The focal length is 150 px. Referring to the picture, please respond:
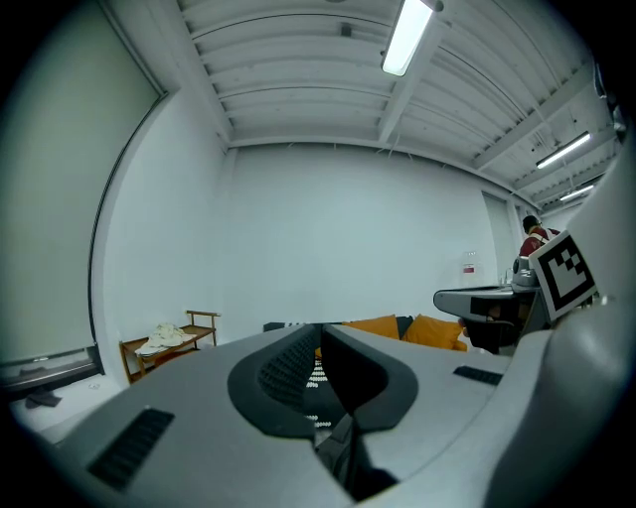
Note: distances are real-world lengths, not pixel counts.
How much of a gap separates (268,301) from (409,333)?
1706 mm

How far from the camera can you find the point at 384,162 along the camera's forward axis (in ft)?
6.96

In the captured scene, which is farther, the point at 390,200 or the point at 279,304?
the point at 390,200

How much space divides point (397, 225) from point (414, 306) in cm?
112.8

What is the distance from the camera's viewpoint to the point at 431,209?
203.2 cm

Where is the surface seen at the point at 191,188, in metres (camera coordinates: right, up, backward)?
(-1.436, 0.723, -1.306)

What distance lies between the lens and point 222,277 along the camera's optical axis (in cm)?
169.1

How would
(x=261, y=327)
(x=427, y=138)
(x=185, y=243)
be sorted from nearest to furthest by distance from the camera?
(x=185, y=243) < (x=261, y=327) < (x=427, y=138)

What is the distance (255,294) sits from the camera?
1.69m

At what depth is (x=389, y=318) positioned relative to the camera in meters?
1.56

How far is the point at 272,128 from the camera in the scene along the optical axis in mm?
1836

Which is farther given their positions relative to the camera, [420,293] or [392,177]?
[392,177]

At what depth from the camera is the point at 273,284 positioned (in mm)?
1728

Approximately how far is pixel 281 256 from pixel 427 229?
212.2 centimetres

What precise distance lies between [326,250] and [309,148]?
1.65 meters

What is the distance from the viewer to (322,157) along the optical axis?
206.4 centimetres

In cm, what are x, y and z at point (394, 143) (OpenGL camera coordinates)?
(116.0, 171.4, -191.6)

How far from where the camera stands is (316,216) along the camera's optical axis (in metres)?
1.90

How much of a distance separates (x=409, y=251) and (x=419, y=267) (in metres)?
0.27

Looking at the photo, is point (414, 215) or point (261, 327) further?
point (414, 215)

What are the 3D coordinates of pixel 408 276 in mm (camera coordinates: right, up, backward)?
(1190, -321, -1833)

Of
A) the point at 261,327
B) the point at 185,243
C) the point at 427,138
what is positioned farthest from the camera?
the point at 427,138

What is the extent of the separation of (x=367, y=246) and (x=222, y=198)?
80.91 inches
